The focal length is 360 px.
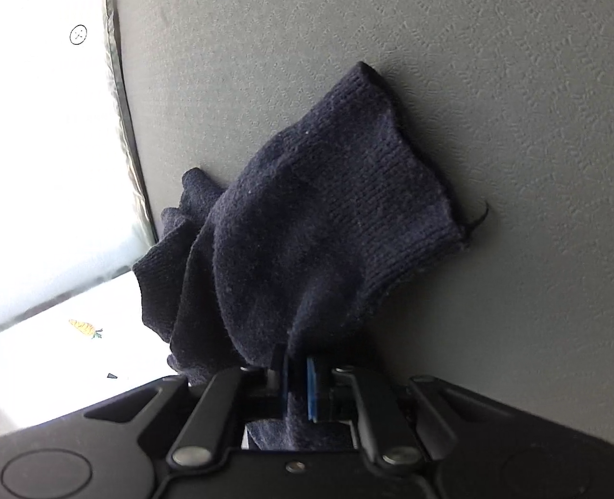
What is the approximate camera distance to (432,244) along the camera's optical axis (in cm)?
11.0

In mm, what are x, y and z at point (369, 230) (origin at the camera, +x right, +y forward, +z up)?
(21, 122, 6)

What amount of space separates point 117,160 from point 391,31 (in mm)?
463

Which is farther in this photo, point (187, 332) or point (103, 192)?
point (103, 192)

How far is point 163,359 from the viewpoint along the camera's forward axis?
0.646 m

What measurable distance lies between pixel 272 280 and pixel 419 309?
69 mm

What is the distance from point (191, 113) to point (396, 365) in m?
0.245

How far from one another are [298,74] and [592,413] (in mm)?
200

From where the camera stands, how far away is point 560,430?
0.053 metres

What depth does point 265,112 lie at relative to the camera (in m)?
0.195

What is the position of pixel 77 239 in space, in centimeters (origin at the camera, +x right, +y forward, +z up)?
(-33.6, 45.1, 1.8)

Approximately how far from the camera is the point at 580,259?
91 mm

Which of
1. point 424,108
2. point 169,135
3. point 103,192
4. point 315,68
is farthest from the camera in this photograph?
point 103,192

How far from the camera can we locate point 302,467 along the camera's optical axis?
0.177ft

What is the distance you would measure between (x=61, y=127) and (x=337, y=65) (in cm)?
43.3

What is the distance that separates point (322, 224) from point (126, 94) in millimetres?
426

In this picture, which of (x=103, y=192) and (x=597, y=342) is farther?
(x=103, y=192)

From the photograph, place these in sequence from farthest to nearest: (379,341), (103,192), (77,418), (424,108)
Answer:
(103,192) > (379,341) > (424,108) > (77,418)

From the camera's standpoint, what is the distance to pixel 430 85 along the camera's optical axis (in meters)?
0.113

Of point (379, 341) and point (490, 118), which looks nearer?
point (490, 118)

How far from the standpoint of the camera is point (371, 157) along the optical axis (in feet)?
0.383

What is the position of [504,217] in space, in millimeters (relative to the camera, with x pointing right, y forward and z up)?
(68, 110, 12)

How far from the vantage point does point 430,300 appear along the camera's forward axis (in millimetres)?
152
